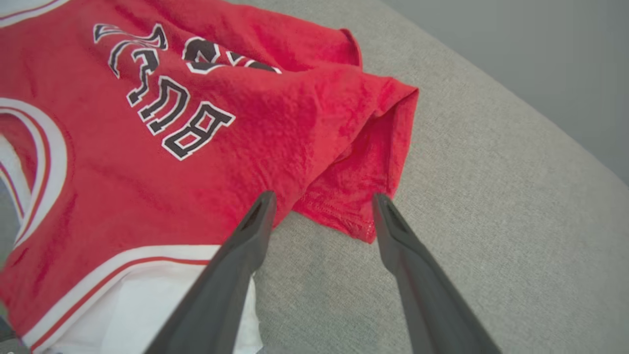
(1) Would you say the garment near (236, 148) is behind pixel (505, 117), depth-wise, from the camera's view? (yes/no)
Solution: No.
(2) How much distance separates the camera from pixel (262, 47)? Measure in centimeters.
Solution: Around 20.5cm.
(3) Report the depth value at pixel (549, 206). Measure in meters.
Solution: Roughly 0.241m.
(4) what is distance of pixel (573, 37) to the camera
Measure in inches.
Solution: The depth is 13.7in.
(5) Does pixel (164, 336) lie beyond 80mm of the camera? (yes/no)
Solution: No.
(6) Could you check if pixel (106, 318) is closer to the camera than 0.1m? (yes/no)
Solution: No.
